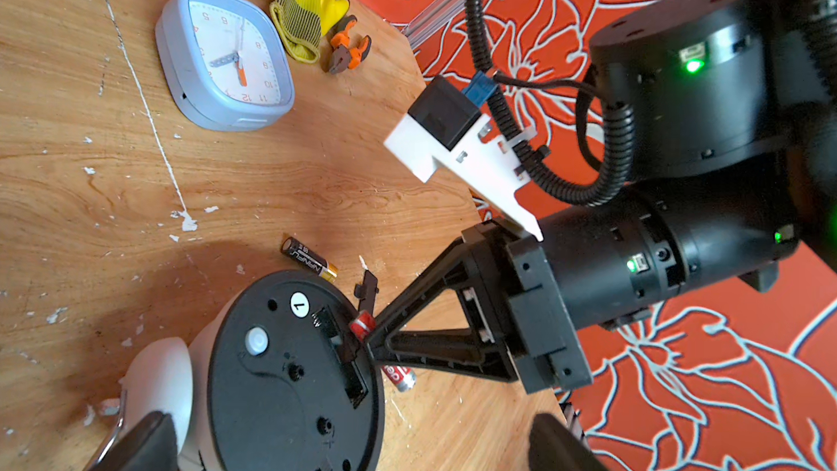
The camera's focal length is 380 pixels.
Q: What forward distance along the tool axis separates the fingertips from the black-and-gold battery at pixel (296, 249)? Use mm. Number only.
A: 184
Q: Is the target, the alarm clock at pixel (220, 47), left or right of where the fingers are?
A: left
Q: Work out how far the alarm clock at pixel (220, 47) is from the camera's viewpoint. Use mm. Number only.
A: 271
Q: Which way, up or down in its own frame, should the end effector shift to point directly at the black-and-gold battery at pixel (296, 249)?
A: down
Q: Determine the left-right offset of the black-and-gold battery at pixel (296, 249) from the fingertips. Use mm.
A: left: 49
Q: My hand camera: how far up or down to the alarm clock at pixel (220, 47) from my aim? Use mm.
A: up: 65
